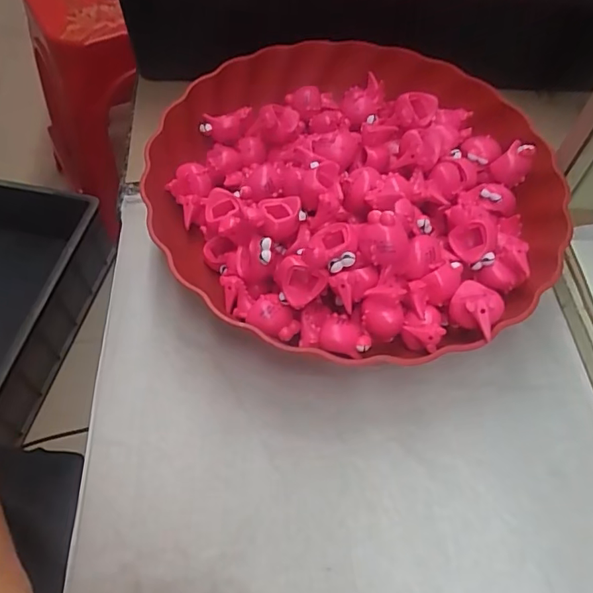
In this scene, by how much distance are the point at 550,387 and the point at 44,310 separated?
36.12 inches

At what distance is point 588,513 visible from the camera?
0.854 ft

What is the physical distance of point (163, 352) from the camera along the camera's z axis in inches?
11.43

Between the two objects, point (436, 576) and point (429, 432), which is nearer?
point (436, 576)

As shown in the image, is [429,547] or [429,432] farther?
[429,432]

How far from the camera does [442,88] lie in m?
0.382

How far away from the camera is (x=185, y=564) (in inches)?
9.09

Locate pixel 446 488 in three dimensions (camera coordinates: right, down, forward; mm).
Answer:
(73, 94, 262)

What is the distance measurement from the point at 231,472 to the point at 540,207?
23.6 cm

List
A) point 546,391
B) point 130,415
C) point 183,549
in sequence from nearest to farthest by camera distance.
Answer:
1. point 183,549
2. point 130,415
3. point 546,391

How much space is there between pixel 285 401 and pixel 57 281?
84.8cm

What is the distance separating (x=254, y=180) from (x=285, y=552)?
0.201m

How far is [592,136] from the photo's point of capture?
0.297 metres

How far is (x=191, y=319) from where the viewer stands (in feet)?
1.001

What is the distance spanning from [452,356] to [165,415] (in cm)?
16.2

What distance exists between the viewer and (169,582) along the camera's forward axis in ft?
0.744

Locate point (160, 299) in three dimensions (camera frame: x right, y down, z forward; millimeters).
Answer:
(-82, 2, 312)

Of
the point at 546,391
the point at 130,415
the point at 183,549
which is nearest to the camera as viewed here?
the point at 183,549

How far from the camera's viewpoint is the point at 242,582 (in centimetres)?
23.2

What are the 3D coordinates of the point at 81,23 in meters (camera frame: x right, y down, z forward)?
(-0.393, -0.496, 0.929)

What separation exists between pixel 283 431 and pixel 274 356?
4.4cm

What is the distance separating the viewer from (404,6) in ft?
1.191

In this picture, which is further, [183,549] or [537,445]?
[537,445]
